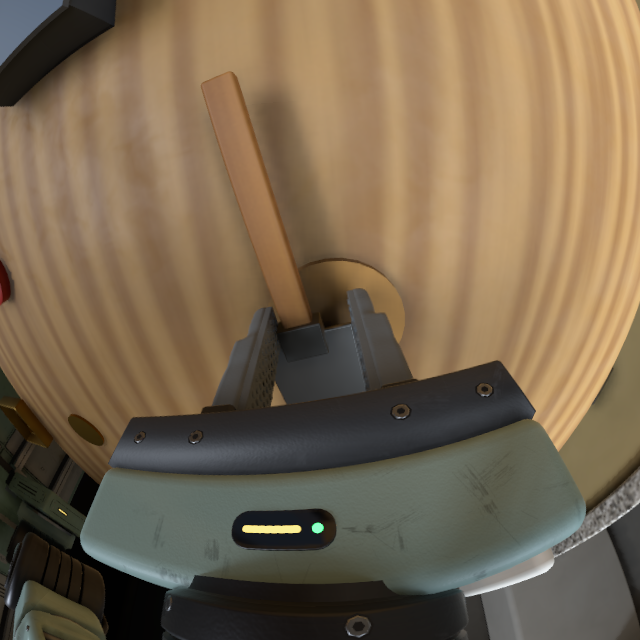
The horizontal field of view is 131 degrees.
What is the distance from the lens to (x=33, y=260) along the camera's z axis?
144 millimetres

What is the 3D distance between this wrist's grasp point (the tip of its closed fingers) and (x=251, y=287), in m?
0.044

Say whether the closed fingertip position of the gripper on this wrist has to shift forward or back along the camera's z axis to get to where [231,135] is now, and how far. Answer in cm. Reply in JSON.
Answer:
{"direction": "back", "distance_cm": 5.5}

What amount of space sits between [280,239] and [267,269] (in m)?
0.016

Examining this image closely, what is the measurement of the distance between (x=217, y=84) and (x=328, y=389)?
179 millimetres

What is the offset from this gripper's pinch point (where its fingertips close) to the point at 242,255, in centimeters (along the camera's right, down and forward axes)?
(-4.2, -3.4, 0.4)

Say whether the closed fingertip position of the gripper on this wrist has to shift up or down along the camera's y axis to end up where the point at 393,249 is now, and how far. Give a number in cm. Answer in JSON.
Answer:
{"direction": "up", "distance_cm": 3.8}

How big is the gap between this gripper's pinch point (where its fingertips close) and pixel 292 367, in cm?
3.7

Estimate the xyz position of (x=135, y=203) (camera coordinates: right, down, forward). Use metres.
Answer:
(-0.113, -0.072, 0.135)

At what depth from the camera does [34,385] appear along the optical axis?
222 millimetres

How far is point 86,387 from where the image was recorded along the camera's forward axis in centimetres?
21.6

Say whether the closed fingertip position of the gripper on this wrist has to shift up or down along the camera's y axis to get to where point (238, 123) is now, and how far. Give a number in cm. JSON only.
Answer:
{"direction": "up", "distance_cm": 8.0}

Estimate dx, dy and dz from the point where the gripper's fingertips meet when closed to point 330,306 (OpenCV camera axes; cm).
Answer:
(1.0, -0.5, 1.6)

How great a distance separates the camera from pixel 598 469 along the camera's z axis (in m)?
0.377

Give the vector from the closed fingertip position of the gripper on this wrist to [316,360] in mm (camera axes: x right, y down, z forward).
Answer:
(2, 27, 11)

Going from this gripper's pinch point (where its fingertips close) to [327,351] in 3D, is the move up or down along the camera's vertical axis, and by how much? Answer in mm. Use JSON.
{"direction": "down", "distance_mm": 20}

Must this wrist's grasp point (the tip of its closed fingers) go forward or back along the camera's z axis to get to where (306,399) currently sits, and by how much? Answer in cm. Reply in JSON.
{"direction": "forward", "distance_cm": 2.7}

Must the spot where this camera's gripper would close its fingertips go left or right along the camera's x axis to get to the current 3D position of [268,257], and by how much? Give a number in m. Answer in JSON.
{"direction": "left", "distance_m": 0.020}

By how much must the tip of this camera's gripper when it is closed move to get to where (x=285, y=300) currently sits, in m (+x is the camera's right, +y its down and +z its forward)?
(-0.013, -0.006, -0.015)
